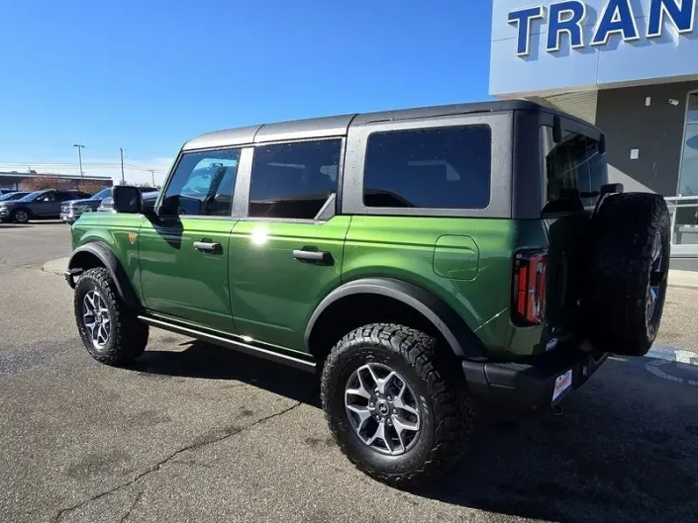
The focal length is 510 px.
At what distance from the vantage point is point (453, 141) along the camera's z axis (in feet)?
8.89

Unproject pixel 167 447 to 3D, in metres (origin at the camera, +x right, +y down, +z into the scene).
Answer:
(-1.12, 1.15, 3.16)

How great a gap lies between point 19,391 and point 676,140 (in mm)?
13003

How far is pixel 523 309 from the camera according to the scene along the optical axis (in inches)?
94.9

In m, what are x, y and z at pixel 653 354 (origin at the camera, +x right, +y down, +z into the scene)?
(2.93, 0.89, 4.96)

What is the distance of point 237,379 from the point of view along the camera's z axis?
4.36m

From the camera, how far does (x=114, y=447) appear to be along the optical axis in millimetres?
3150

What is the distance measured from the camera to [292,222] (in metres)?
3.22

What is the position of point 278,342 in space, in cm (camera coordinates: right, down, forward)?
(-46, 53, 339)

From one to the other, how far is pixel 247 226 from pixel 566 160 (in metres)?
2.00

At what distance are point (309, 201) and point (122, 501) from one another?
6.39ft

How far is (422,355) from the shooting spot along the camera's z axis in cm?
260

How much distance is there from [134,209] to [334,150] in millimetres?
1858

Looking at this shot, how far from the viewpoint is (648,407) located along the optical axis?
3.79m

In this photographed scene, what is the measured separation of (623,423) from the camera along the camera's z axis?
11.6 ft

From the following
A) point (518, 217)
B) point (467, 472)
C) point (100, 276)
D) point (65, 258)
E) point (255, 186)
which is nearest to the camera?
point (518, 217)

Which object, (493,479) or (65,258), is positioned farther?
(65,258)

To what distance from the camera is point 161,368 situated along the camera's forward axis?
4610mm

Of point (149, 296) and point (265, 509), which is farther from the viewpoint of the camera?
point (149, 296)

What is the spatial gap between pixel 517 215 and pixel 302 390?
7.89 ft

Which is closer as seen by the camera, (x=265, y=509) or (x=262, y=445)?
(x=265, y=509)

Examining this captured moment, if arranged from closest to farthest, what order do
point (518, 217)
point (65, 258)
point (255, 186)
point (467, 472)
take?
1. point (518, 217)
2. point (467, 472)
3. point (255, 186)
4. point (65, 258)

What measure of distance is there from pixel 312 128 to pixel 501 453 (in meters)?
2.34
